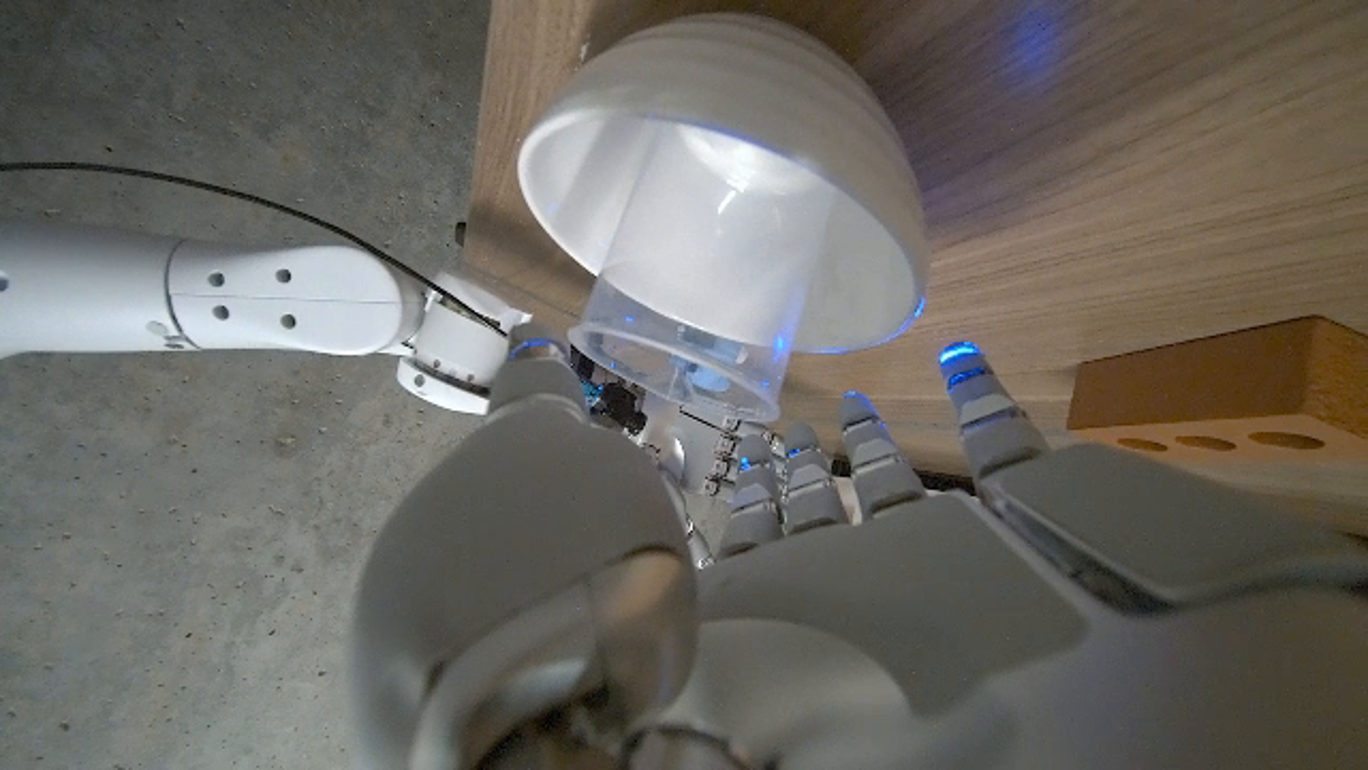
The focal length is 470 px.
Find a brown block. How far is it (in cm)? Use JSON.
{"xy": [1251, 394], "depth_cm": 19.5}
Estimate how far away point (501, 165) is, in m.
0.301
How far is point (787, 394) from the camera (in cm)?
58.5
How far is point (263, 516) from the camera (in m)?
0.628
